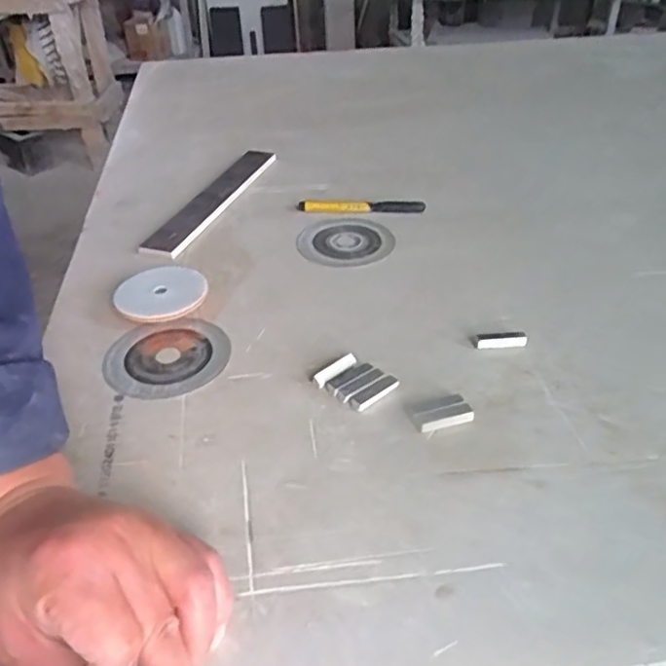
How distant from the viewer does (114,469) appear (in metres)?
0.399

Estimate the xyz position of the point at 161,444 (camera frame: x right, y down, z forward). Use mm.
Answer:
(-117, 76, 418)

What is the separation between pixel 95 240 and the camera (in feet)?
2.138

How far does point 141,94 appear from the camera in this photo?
1.041 meters

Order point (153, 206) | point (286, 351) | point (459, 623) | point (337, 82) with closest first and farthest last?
point (459, 623)
point (286, 351)
point (153, 206)
point (337, 82)

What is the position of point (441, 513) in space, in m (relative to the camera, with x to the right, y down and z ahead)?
(0.064, 0.106, 0.361)

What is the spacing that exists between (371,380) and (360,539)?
128 mm

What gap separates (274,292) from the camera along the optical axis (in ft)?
1.837

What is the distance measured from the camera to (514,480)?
383 mm

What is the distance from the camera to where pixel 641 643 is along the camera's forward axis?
30.0 centimetres

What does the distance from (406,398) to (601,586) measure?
17.2 cm

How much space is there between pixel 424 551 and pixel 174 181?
1.860ft

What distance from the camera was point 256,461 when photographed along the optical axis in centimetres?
40.5

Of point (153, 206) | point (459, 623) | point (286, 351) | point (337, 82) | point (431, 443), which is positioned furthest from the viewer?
point (337, 82)

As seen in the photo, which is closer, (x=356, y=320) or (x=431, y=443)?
(x=431, y=443)

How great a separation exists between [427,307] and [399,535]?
239mm

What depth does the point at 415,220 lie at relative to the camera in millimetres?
650

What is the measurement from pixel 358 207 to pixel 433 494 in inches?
14.98

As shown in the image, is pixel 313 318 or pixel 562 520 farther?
pixel 313 318

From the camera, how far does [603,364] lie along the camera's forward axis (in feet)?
1.544

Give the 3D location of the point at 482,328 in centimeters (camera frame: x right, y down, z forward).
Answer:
(12.3, -0.4, 50.3)

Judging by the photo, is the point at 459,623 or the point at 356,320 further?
the point at 356,320

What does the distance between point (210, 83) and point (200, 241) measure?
625 mm
